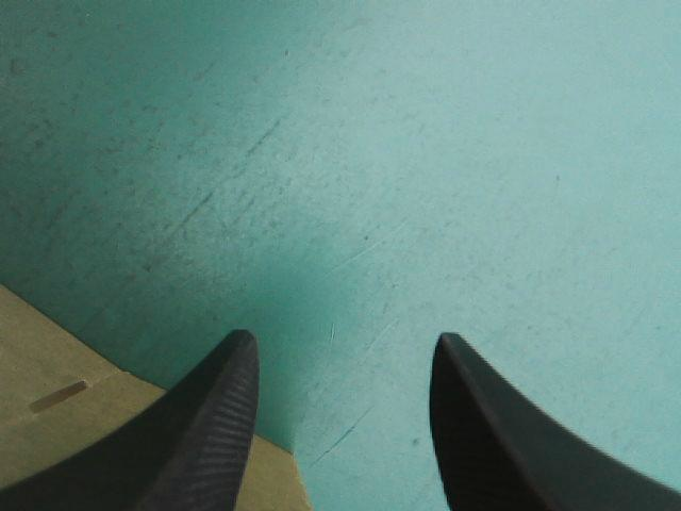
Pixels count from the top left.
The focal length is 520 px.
Depth estimate for the surface at (595,198), please. Round it.
=> 12 inches
Less than 20 inches between the lens and the surface at (603,51)? Yes or no?
=> yes
For this image, determine the depth of the surface at (82,94). Round it.
=> 11 inches
How far apart, point to point, are the surface at (582,162) and the surface at (673,274)? Round it.
=> 3 inches
